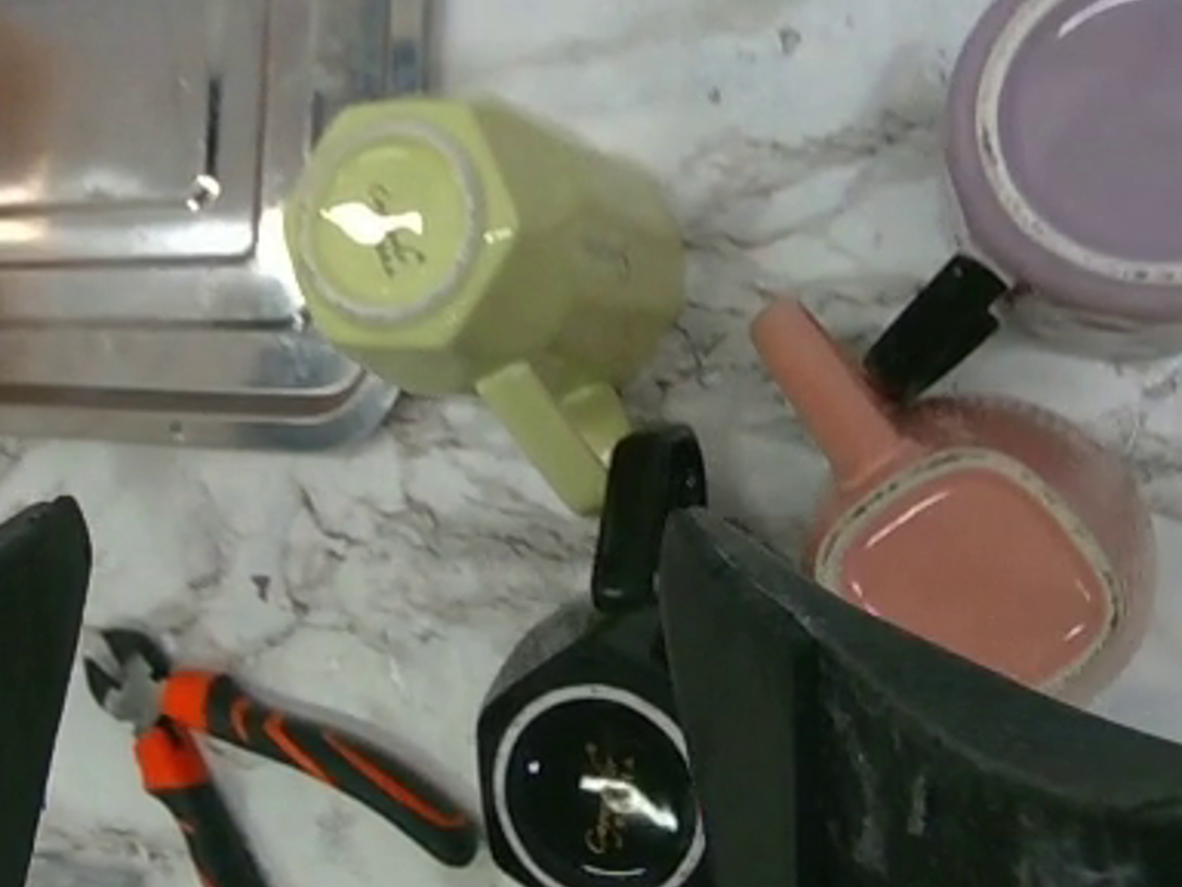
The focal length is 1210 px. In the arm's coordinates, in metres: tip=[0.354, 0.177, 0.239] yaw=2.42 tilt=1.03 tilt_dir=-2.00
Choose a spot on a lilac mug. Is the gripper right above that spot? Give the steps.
Lilac mug: pixel (1165, 130)
Where the gripper would land: (733, 505)
Gap right in the image: about 0.105 m
Gap up in the image: about 0.073 m
Image right, in the arm's axes = (cos(yaw), sin(yaw)) = (cos(2.42), sin(2.42)) = (-0.751, 0.661)
Image up, in the arm's axes = (-sin(yaw), cos(yaw)) = (-0.661, -0.751)
Move = gap right * image right + gap up * image up = 0.105 * (-0.751, 0.661) + 0.073 * (-0.661, -0.751) = (-0.127, 0.015) m
Target = tip + move = (0.354, 0.177) + (-0.127, 0.015) = (0.227, 0.192) m
Length of the move = sqrt((-0.127)^2 + 0.015^2) = 0.128 m
Lined up (within 0.02 m)? 0.128 >= 0.02, so no
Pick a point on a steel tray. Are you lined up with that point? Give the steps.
Steel tray: pixel (66, 13)
Where the gripper would land: (733, 505)
Gap right in the image: about -0.247 m
Gap up in the image: about 0.193 m
Image right, in the arm's axes = (cos(yaw), sin(yaw)) = (cos(2.42), sin(2.42)) = (-0.751, 0.661)
Image up, in the arm's axes = (-sin(yaw), cos(yaw)) = (-0.661, -0.751)
Move = gap right * image right + gap up * image up = -0.247 * (-0.751, 0.661) + 0.193 * (-0.661, -0.751) = (0.058, -0.308) m
Target = tip + move = (0.354, 0.177) + (0.058, -0.308) = (0.412, -0.131) m
Length of the move = sqrt(0.058^2 + (-0.308)^2) = 0.313 m
Lined up (within 0.02 m)? 0.313 >= 0.02, so no
